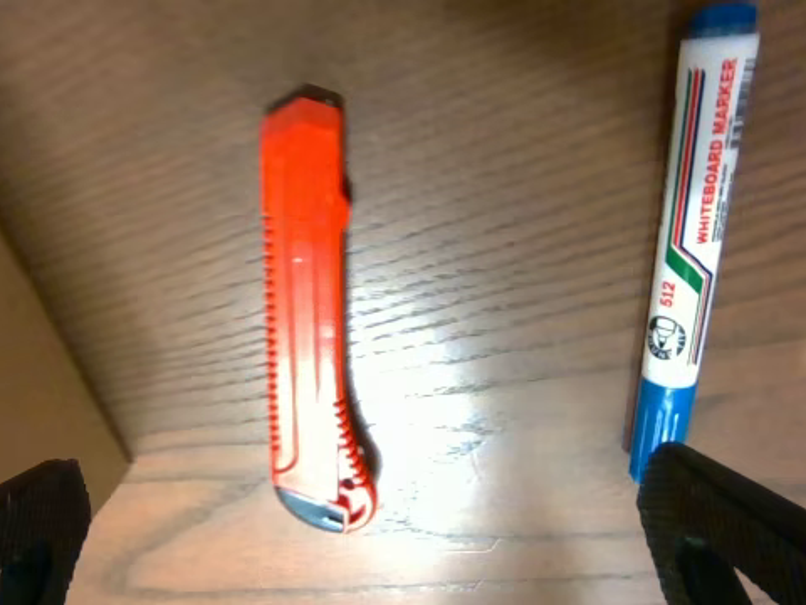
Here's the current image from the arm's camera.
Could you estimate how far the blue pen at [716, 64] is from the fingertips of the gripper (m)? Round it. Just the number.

0.13

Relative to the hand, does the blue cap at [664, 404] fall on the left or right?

right

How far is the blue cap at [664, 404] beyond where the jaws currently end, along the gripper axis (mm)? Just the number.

65

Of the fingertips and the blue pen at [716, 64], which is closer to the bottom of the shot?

the fingertips

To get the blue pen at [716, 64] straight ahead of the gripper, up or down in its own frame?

up

